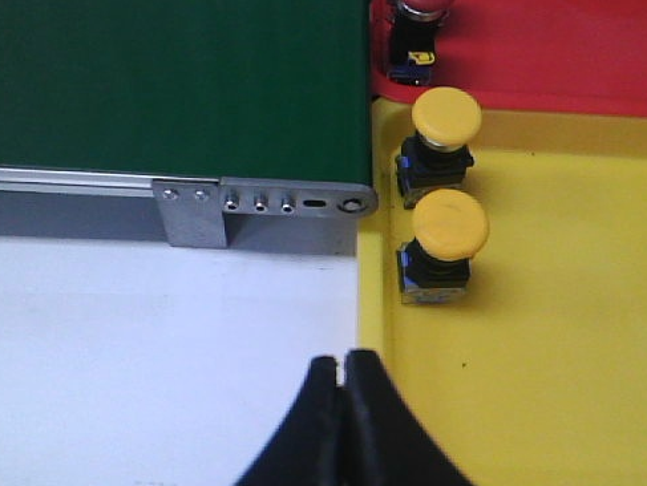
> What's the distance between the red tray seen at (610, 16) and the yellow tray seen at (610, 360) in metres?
0.277 metres.
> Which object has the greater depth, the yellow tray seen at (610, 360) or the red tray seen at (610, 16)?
The red tray.
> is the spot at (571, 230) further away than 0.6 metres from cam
No.
